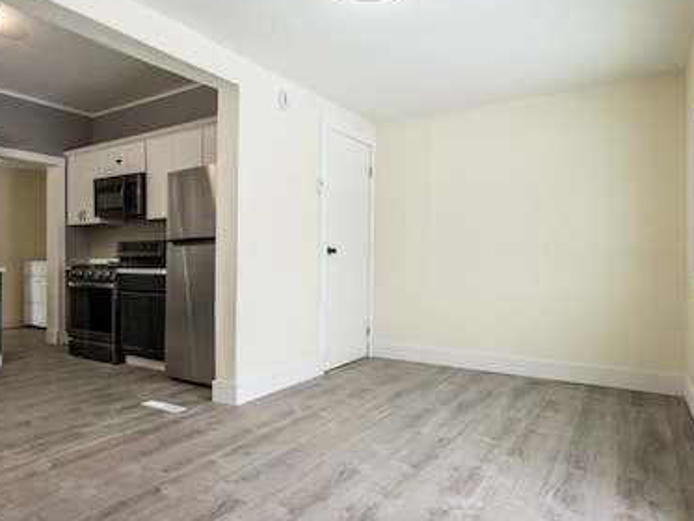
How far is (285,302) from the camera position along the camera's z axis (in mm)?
3649

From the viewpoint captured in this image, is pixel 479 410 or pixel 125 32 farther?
pixel 479 410

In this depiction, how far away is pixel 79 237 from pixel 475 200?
14.0 feet

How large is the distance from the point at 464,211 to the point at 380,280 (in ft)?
3.36

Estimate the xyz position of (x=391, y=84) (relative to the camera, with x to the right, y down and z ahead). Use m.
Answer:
(0.31, -1.36, 3.85)

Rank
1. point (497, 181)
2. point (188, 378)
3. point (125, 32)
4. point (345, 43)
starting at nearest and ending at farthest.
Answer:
1. point (125, 32)
2. point (345, 43)
3. point (188, 378)
4. point (497, 181)

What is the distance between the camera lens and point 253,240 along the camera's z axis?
329 cm

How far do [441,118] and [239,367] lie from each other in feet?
9.60

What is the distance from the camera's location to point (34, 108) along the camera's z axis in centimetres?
468

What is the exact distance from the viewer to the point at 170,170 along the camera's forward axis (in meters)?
4.36

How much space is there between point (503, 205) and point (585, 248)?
27.1 inches

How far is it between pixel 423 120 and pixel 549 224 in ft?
4.74

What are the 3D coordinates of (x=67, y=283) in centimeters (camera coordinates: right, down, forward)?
(-292, 24, 470)

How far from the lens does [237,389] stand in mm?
3137

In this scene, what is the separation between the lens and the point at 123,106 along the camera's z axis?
16.5 feet

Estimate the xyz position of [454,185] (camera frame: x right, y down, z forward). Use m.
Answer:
(0.92, -0.68, 4.58)

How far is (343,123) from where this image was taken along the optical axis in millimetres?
4368

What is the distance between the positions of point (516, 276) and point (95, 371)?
3649 mm

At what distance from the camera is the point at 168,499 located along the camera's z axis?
6.06ft

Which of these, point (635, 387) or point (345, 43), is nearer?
point (345, 43)

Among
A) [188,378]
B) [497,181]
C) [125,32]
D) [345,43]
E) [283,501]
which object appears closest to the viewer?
[283,501]

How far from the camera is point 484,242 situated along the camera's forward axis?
14.7ft

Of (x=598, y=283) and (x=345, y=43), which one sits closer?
(x=345, y=43)
